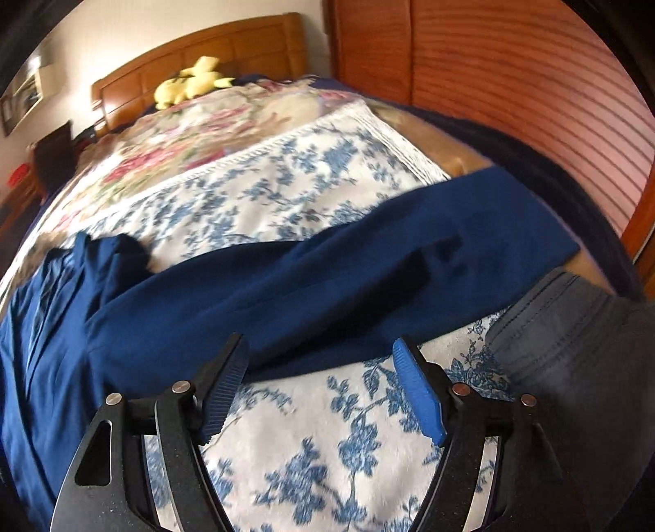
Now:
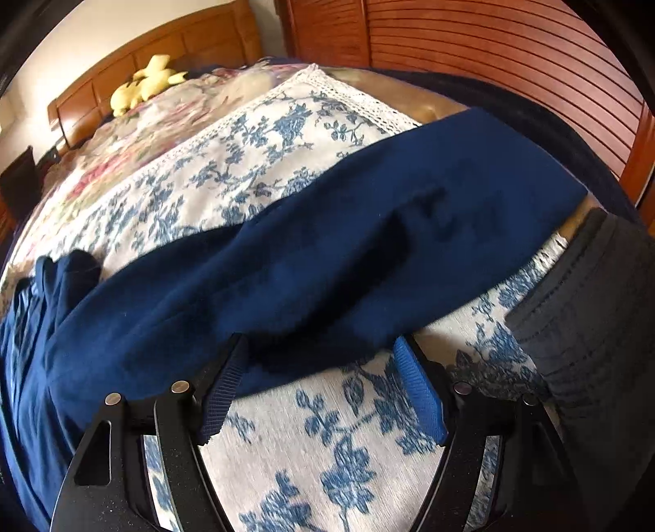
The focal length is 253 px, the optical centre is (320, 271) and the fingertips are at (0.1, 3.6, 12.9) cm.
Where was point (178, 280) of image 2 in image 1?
[242, 282]
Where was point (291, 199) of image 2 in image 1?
[338, 232]
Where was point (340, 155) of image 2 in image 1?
[379, 195]
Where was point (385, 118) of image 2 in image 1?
[420, 166]
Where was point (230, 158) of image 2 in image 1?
[281, 178]
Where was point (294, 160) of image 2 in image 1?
[340, 193]
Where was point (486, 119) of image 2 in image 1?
[505, 177]
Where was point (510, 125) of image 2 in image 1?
[525, 183]
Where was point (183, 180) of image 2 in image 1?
[237, 191]
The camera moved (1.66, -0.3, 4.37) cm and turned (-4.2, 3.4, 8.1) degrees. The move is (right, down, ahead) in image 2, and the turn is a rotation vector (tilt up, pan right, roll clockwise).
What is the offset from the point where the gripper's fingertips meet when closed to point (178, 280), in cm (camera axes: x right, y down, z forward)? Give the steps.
In image 1: (242, 282)
Lens distortion: too large to triangulate
Estimated depth ≈ 14.4 cm
Right of the camera ≈ -9.1 cm
Down from the camera ≈ 0.6 cm
From the fingertips = (right, down, depth) - fingertips = (-9.1, 0.6, 14.4) - (0.1, 3.6, 12.9) = (-9.2, -3.0, 1.5) cm
Between the fingers? no
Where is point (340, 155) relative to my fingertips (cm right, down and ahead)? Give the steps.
In image 1: (379, 195)
Lens distortion: too large to triangulate
Estimated depth ≈ 20.0 cm
Right of the camera ≈ 1.7 cm
Down from the camera ≈ -10.0 cm
From the fingertips = (right, down, depth) - fingertips = (1.7, -10.0, 20.0) - (0.1, 3.6, 12.9) = (1.6, -13.6, 7.1) cm
Between the fingers? no
